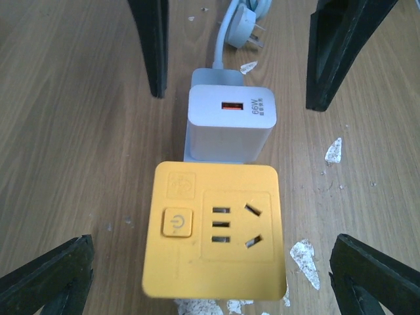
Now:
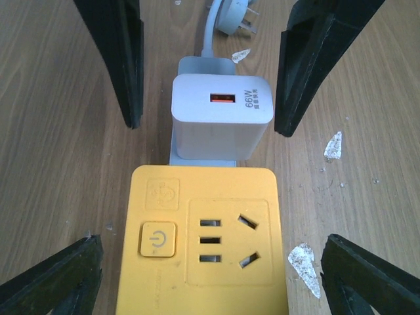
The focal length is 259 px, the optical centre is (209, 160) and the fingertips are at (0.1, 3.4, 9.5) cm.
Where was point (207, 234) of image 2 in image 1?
[218, 219]
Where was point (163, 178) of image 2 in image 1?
[182, 172]
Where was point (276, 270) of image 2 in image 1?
[276, 250]
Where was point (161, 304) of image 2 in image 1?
[179, 275]
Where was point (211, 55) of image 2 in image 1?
[221, 67]
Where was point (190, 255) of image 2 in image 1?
[204, 236]
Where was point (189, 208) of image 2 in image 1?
[204, 197]
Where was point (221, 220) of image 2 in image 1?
[230, 208]
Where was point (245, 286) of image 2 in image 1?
[249, 262]
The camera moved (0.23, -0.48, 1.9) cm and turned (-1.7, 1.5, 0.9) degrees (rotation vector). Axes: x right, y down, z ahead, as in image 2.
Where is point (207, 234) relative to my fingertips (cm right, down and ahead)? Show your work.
Same point in image 1: (218, 219)
Lens distortion: small
Corrected for the turn = (218, 219) rotated by (1.7, -1.5, -0.9) degrees = (212, 211)
Parallax in y = 211 - 234 = -23 px
Pixels from centre = 211 - 160 = 51 px
Depth = (focal length × move down - pixels from centre × move ahead) / parallax = (259 × (-0.48) - 51 × 1.9) / (-23) = (-124.32 - 96.9) / (-23) = -221.22 / (-23) = 9.6 cm
Right of the camera = (x - centre x) × depth / focal length = (207 - 209) × 9.6 / 259 = -0.1 cm
Down from the camera = (y - centre y) × depth / focal length = (234 - 160) × 9.6 / 259 = 2.7 cm
From the fingertips = (right, down, depth) - fingertips = (-0.1, 2.7, 9.6) - (0.1, 3.4, 9.5) = (-0.2, -0.7, 0.1) cm
Would closing now pinch that exact spot? yes
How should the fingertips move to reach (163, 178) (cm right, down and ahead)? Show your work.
Same point in image 1: (182, 172)
Lens distortion: small
Corrected for the turn = (182, 172) rotated by (1.7, -1.5, -0.9) degrees = (175, 165)
Parallax in y = 165 - 178 = -13 px
Pixels from centre = 165 - 160 = 5 px
Depth = (focal length × move down - pixels from centre × move ahead) / parallax = (259 × (-0.48) - 5 × 1.9) / (-13) = (-124.32 - 9.5) / (-13) = -133.82 / (-13) = 10.3 cm
Right of the camera = (x - centre x) × depth / focal length = (163 - 209) × 10.3 / 259 = -1.8 cm
Down from the camera = (y - centre y) × depth / focal length = (178 - 160) × 10.3 / 259 = 0.7 cm
From the fingertips = (right, down, depth) - fingertips = (-1.8, 0.7, 10.3) - (0.1, 3.4, 9.5) = (-1.9, -2.7, 0.8) cm
Would closing now pinch that exact spot? no
